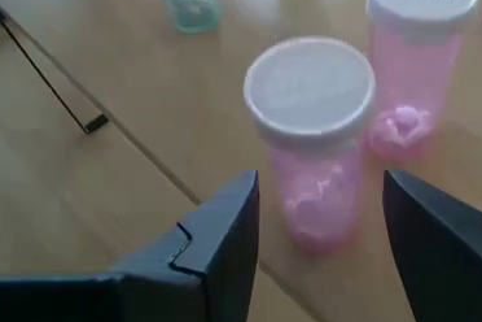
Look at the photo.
(1) depth of the pink bottle at column 310, row 139
Answer in centimeters.
Solution: 7.7 centimetres
(2) Wrist camera view: which way, up or down, to aim the gripper at the pink bottle at column 310, row 139?
Solution: up
(3) How far sideways must you move the gripper to be aligned with the pink bottle at column 310, row 139 in centimeters?
Solution: left: 0.6 centimetres
